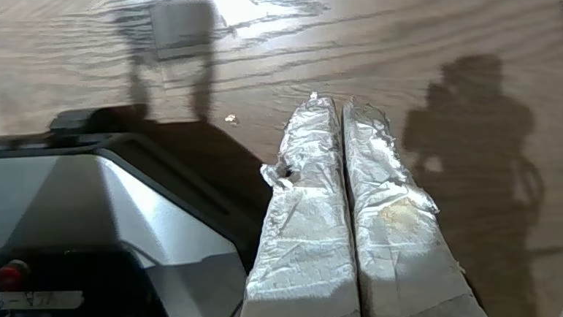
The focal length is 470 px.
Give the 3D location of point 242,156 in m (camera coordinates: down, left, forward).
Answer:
(-0.003, 0.055, 0.688)

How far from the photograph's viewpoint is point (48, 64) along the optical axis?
0.677 metres

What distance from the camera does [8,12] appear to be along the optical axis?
660 mm

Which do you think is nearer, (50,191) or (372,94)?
(50,191)

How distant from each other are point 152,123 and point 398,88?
351 mm

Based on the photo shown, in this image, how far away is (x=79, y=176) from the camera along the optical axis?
43.6 centimetres

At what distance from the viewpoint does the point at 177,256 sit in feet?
1.501

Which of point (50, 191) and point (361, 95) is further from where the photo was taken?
point (361, 95)

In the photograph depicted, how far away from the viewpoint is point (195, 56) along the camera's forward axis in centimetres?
64.8

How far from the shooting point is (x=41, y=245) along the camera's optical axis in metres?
0.468

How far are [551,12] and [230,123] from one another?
17.61 inches

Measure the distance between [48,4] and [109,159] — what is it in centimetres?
34.6

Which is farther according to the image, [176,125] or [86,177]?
[176,125]

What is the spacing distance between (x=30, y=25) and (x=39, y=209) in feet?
1.104

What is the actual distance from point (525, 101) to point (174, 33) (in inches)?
18.98

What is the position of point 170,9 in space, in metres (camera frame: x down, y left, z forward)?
(-0.201, 0.148, 0.632)

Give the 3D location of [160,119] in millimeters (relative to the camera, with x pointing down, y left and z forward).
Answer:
(-56, 173, 683)

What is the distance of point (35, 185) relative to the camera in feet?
1.463

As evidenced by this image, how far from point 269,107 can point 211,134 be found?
94mm

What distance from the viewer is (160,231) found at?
17.74 inches

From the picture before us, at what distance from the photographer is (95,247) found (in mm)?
463
